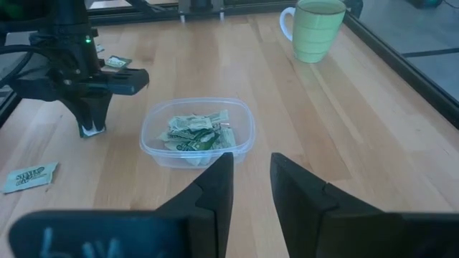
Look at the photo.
Query: Am I to the right of the whitish packet at (32, 176), meaning I should slide left? Return a boolean.
Result: True
Query: For alignment with the green mug, would you move the gripper left or right?
Result: Right.
Query: How far must the jaws travel forward to reach the level of the green mug? Roughly is fine.
Result: 35 centimeters.
